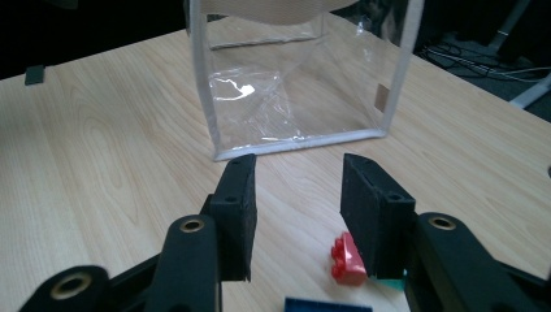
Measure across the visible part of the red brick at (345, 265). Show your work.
Real size ≈ 3.6 cm
Edges: (335, 241), (354, 285)
Size in the image = √((354 − 335)² + (285 − 241)²) = 48 px
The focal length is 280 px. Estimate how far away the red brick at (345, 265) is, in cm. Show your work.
Distance from the camera = focal length × real size ÷ size in the image = 280 × 3.6 ÷ 48 = 21.0 cm
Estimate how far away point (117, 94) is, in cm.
37.3
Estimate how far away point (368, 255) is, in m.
0.08
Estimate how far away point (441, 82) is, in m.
0.42
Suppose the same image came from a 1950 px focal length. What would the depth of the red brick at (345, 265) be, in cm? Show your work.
Distance from the camera = focal length × real size ÷ size in the image = 1950 × 3.6 ÷ 48 = 146.2 cm
